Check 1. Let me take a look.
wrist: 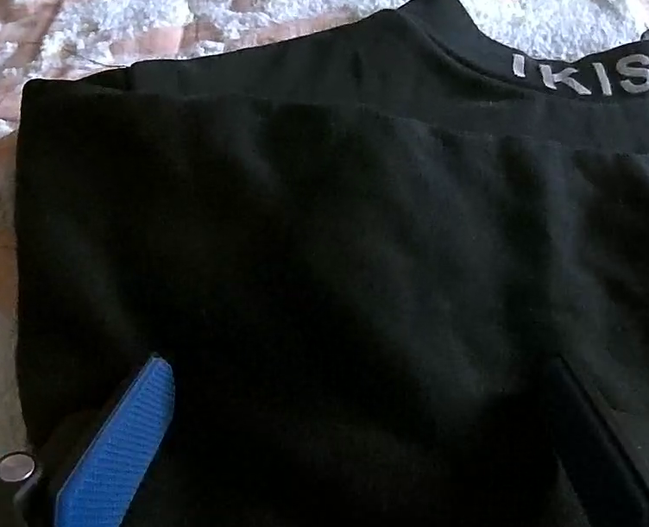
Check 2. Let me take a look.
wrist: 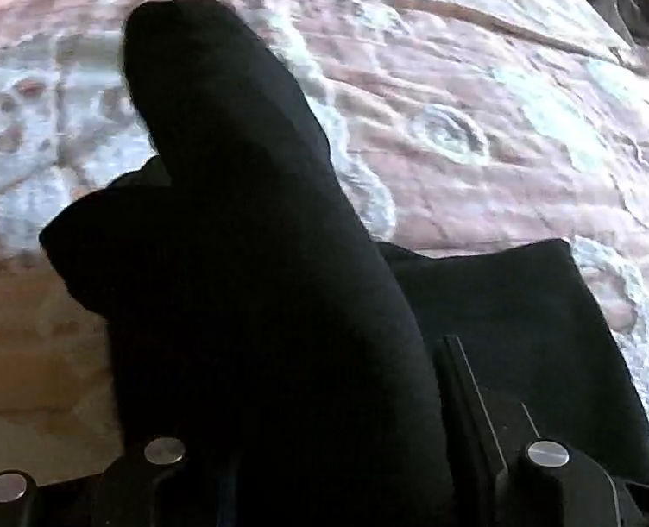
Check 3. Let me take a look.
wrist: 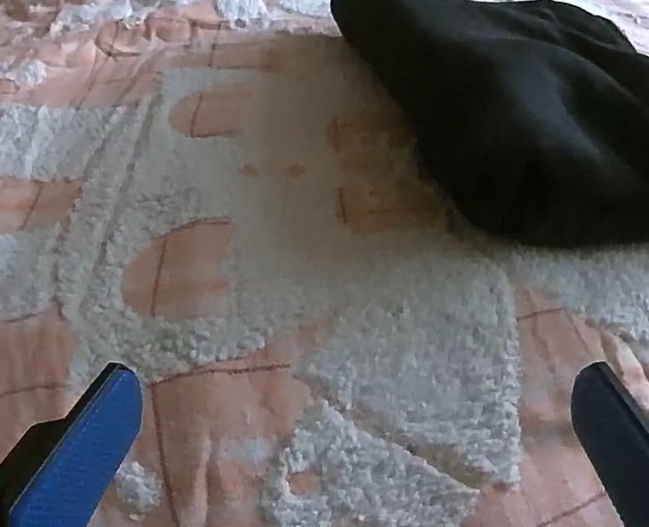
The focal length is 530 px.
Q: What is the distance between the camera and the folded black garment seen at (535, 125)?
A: 19.1 cm
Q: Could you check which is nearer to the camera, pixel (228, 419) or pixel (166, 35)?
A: pixel (228, 419)
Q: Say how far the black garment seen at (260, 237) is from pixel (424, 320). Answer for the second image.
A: 15.1 cm
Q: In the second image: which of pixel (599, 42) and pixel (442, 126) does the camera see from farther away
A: pixel (599, 42)
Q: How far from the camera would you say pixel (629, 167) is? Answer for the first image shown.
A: 15.5 cm
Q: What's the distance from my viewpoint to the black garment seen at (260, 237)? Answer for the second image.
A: 10.5 cm
